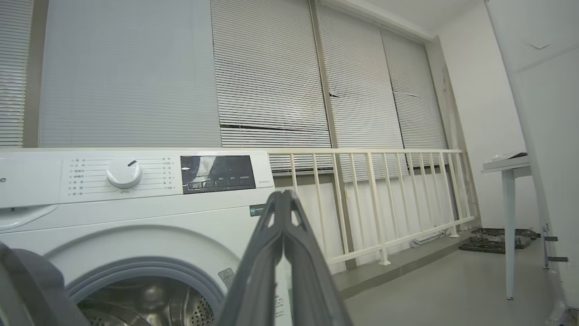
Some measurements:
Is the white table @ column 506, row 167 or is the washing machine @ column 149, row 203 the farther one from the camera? the white table
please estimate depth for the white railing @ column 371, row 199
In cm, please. 174.1 centimeters
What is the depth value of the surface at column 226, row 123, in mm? 1361 millimeters
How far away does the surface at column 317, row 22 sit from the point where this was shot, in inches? 73.1 inches
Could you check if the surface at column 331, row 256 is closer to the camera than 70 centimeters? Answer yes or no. no
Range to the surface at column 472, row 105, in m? 2.206 meters
